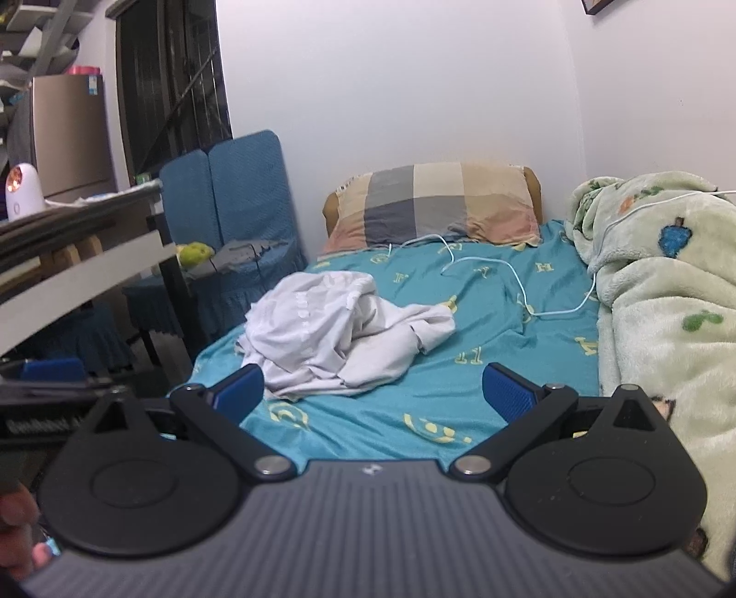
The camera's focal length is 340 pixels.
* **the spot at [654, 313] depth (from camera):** 10.0 in.
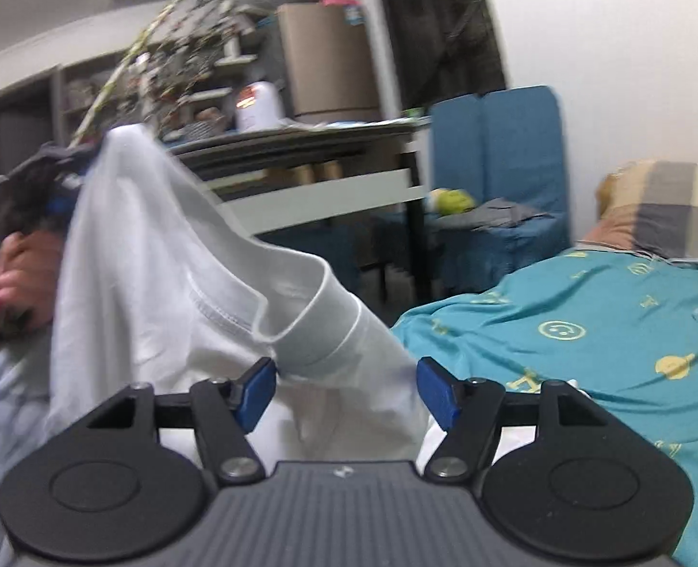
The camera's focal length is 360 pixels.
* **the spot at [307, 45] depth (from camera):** 70.3 in.
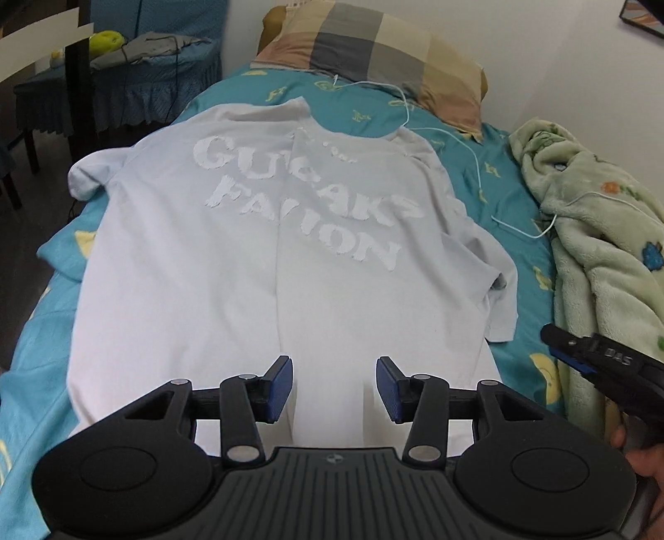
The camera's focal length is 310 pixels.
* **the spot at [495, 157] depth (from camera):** 27.9 in.
